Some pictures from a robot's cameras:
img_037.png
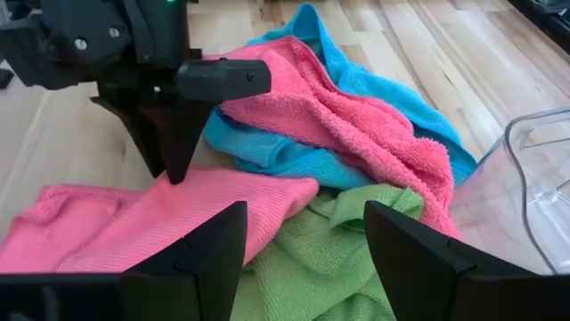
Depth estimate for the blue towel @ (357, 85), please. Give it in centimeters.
approx. 29.9 cm

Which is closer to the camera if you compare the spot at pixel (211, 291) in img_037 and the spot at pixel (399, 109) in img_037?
the spot at pixel (211, 291) in img_037

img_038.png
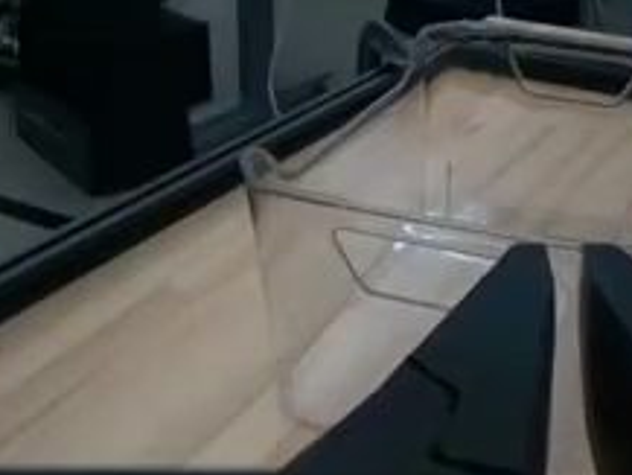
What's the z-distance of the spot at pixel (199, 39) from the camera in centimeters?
approx. 268.4 cm

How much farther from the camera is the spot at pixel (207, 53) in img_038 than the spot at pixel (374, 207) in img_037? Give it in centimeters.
261.4 cm

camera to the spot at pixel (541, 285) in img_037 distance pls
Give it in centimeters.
approx. 4.2 cm

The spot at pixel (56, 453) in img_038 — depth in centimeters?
approx. 36.2 cm

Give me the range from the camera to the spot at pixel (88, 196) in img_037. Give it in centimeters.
approx. 23.3 cm

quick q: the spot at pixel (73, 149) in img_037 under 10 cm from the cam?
no

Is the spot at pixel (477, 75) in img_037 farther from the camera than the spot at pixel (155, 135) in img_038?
no

